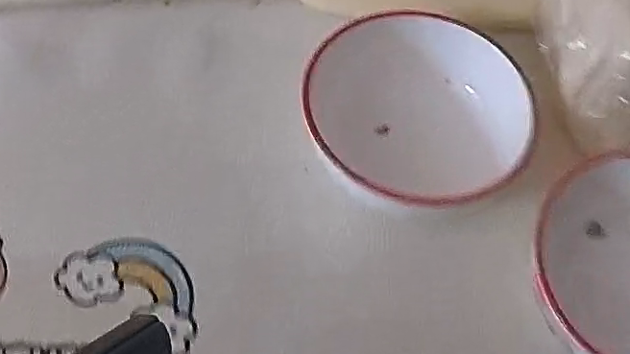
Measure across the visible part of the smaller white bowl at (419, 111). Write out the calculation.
True span: about 8.9 cm
Edges: (302, 109), (534, 109)
Apparent span = 534 - 302 = 232 px
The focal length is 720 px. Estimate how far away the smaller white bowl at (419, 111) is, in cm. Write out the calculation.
Depth = focal length * true span / apparent span = 720 * 8.9 / 232 = 27.6 cm
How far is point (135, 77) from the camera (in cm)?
29.8
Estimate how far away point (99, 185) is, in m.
0.269
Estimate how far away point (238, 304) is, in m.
0.254
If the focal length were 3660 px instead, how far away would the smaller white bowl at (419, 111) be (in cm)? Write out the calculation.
Depth = focal length * true span / apparent span = 3660 * 8.9 / 232 = 140.4 cm
